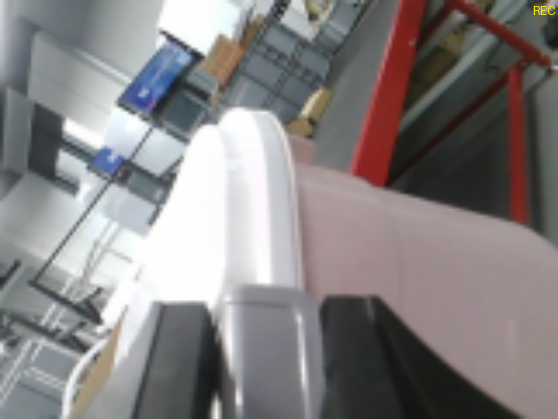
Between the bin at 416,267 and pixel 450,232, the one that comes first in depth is the bin at 416,267.
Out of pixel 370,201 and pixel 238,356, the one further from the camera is pixel 370,201.
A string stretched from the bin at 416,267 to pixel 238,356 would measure 9.3 centimetres.
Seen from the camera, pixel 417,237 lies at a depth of 18.3 centimetres.
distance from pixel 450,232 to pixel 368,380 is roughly 12.8 centimetres
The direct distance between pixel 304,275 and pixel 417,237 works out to 6.1 centimetres.
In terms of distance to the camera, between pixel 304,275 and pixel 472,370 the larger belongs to pixel 472,370.
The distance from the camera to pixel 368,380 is 8.3 centimetres.
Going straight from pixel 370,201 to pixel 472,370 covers 6.4 centimetres.
